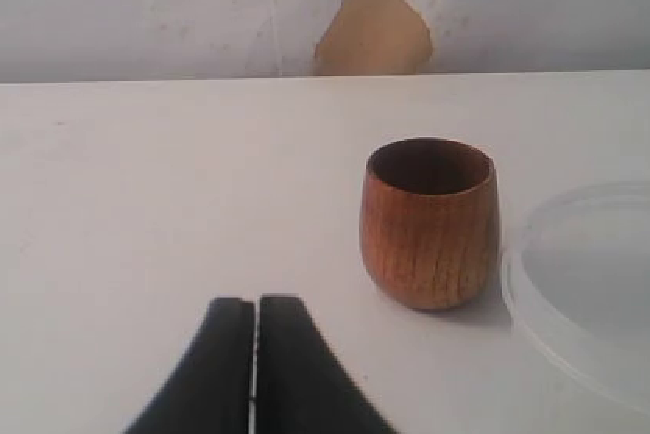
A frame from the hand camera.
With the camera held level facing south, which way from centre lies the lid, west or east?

west

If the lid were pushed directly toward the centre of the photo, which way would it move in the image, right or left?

left

